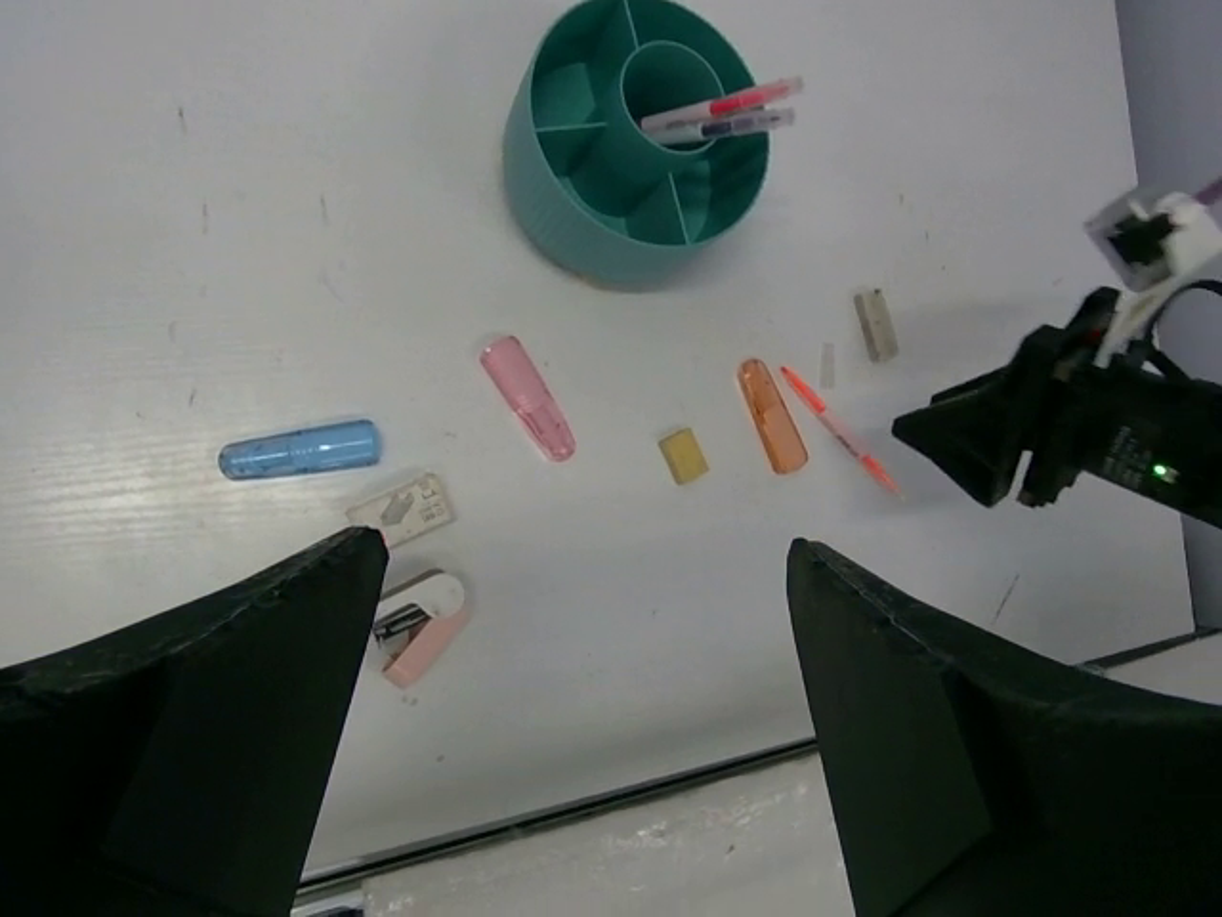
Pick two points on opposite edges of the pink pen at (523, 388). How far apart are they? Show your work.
Real size ≈ 8.5 cm
Endpoints: (495, 344), (568, 457)
Apparent size = √((568 − 495)² + (457 − 344)²) = 135 px
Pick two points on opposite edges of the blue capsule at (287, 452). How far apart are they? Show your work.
Real size ≈ 8.7 cm
Endpoints: (218, 461), (381, 441)
Apparent size = √((381 − 218)² + (461 − 441)²) = 164 px
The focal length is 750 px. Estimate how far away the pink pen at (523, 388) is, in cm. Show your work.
Depth = focal length × real size ÷ apparent size = 750 × 8.5 ÷ 135 = 47.2 cm
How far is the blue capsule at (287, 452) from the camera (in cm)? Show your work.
Depth = focal length × real size ÷ apparent size = 750 × 8.7 ÷ 164 = 39.8 cm
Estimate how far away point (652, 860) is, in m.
0.485
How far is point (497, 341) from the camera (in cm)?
46.7
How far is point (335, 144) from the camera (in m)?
0.448
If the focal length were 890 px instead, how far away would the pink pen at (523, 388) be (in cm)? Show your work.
Depth = focal length × real size ÷ apparent size = 890 × 8.5 ÷ 135 = 56.0 cm
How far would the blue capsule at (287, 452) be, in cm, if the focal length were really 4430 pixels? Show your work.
Depth = focal length × real size ÷ apparent size = 4430 × 8.7 ÷ 164 = 235.0 cm
